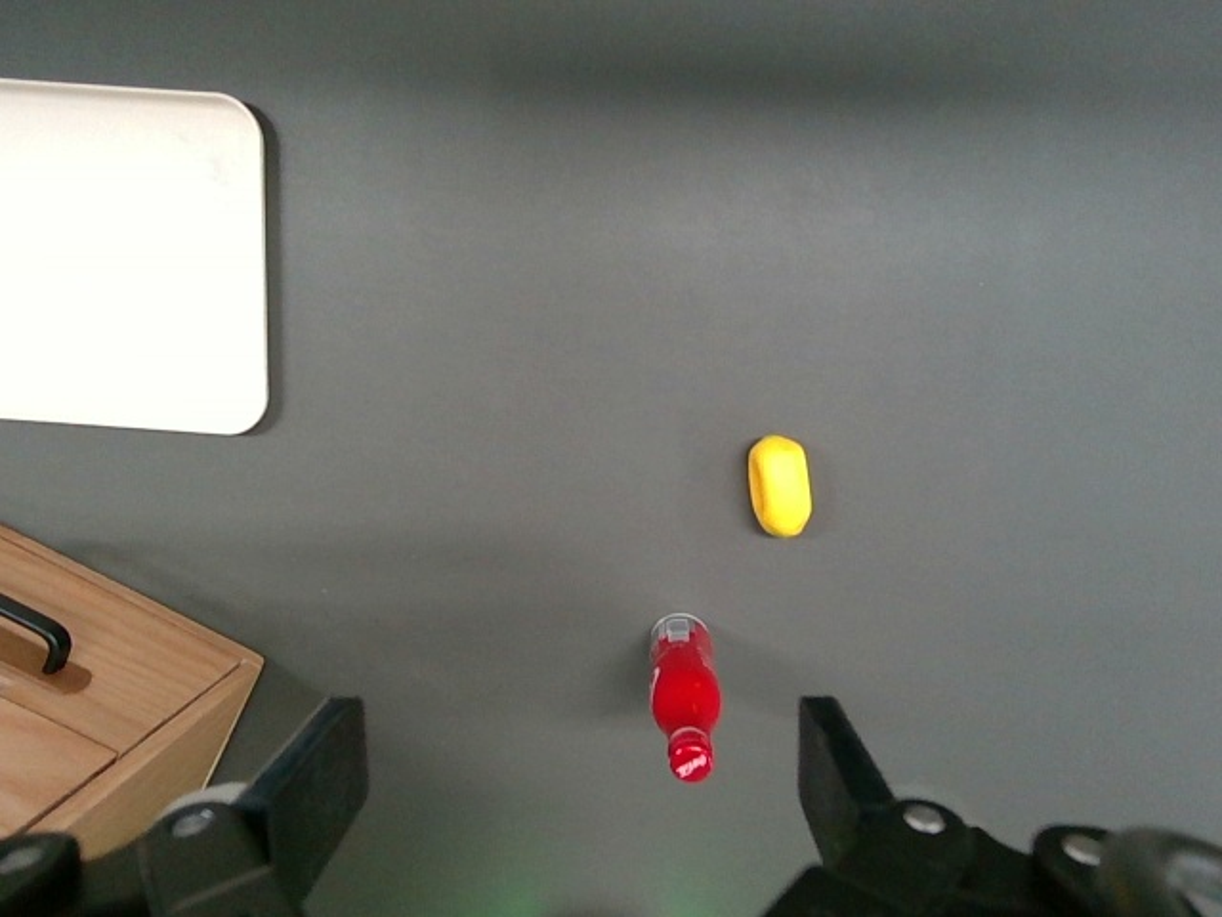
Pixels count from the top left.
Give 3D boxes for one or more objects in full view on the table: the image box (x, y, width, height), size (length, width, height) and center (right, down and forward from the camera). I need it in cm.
red bottle: [651, 615, 71, 168], [4.8, 3.7, 19.0], [5.4, 16.6, 55.1] cm
yellow block: [748, 436, 65, 101], [7.7, 4.3, 4.7], [13.5, 1.9, 59.4] cm

